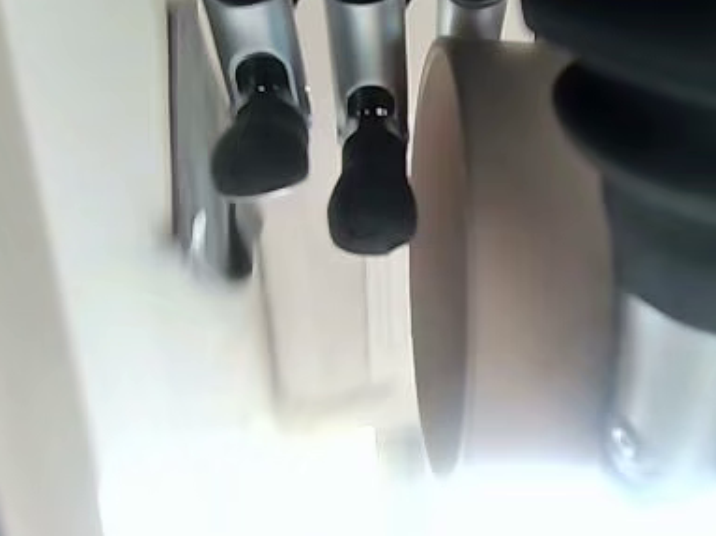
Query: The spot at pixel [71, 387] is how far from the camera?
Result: 0.250 metres.
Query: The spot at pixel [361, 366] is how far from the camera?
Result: 0.848 metres.
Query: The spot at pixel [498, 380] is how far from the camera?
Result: 0.094 metres.
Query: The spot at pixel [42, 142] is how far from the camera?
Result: 0.238 metres.
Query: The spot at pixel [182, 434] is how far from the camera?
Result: 0.393 metres.
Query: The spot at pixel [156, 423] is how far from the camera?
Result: 0.343 metres.
